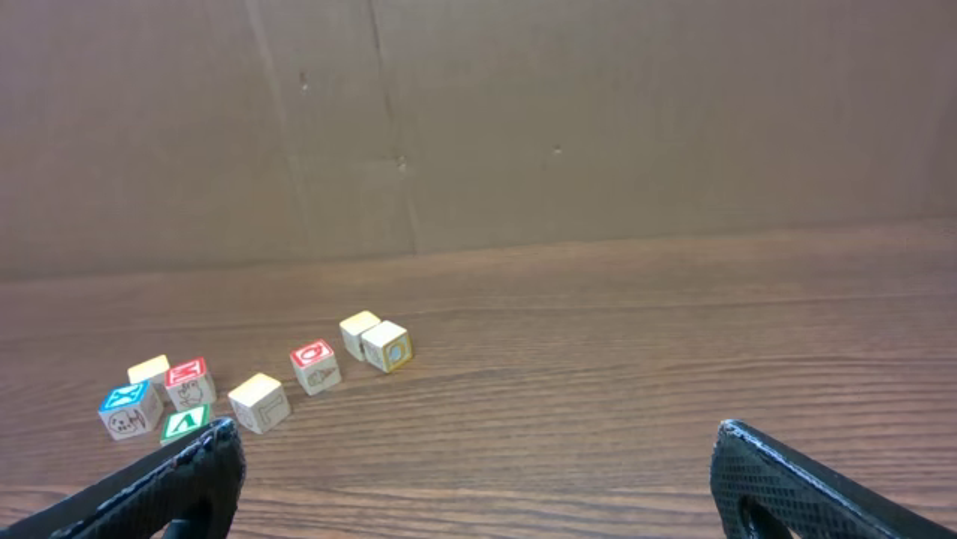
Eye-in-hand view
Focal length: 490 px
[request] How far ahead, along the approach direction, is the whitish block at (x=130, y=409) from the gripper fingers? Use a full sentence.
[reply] The gripper's remaining advance to be level with the whitish block at (x=130, y=409) is 22.3cm.
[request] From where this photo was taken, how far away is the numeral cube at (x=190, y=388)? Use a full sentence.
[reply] The numeral cube at (x=190, y=388) sits 40.0cm from the camera.
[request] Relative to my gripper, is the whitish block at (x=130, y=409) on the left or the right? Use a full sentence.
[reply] The whitish block at (x=130, y=409) is positioned to the gripper's left.
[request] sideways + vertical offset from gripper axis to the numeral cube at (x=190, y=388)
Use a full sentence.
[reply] To center the numeral cube at (x=190, y=388) on the tool axis, the gripper moves 23.7cm to the left and 18.6cm down.
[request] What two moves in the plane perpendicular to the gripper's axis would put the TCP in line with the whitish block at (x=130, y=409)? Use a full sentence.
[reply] The sideways and vertical offset from the gripper's axis to the whitish block at (x=130, y=409) is 27.1cm to the left and 18.7cm down.
